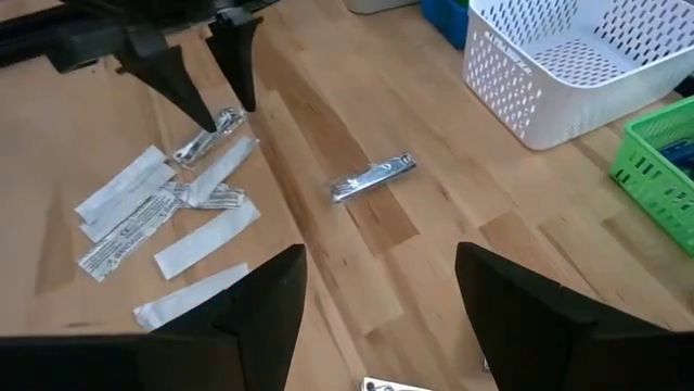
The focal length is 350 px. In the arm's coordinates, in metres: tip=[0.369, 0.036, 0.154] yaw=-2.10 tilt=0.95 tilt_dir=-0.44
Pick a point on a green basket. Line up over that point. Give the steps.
Green basket: at (644, 173)
Going straight down, the gripper lands at: (394, 353)
Offset right in the image ≈ 0.203 m
Offset up in the image ≈ 0.123 m
Image right, in the arm's axes = (cos(yaw), sin(yaw)) = (cos(-2.10), sin(-2.10)) = (-0.505, -0.863)
Image up, in the arm's axes = (-sin(yaw), cos(yaw)) = (0.863, -0.505)
Move = offset right × image right + offset up × image up = 0.203 × (-0.505, -0.863) + 0.123 × (0.863, -0.505) = (0.004, -0.237) m
New position = tip + move = (0.369, 0.036) + (0.004, -0.237) = (0.373, -0.201) m
Length of the move = √(0.004² + (-0.237)²) = 0.237 m
Lined up already (within 0.02 m)? 0.237 ≥ 0.02, so no
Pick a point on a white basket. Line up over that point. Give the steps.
White basket: at (575, 60)
Going straight down, the gripper lands at: (394, 353)
Offset right in the image ≈ 0.219 m
Offset up in the image ≈ 0.299 m
Image right, in the arm's axes = (cos(yaw), sin(yaw)) = (cos(-2.10), sin(-2.10)) = (-0.505, -0.863)
Image up, in the arm's axes = (-sin(yaw), cos(yaw)) = (0.863, -0.505)
Move = offset right × image right + offset up × image up = 0.219 × (-0.505, -0.863) + 0.299 × (0.863, -0.505) = (0.147, -0.340) m
New position = tip + move = (0.369, 0.036) + (0.147, -0.340) = (0.516, -0.304) m
Length of the move = √(0.147² + (-0.340)²) = 0.370 m
Lined up already (within 0.02 m)? 0.370 ≥ 0.02, so no
